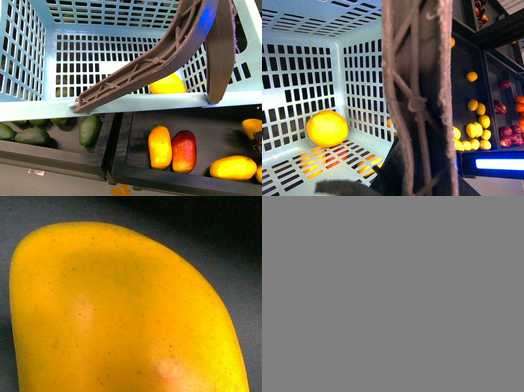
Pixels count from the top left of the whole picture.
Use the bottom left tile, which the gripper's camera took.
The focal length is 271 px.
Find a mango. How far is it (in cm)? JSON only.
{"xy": [124, 373], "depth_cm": 6.1}
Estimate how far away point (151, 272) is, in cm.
6.7
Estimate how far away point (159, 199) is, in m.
0.124
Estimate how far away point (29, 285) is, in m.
0.068
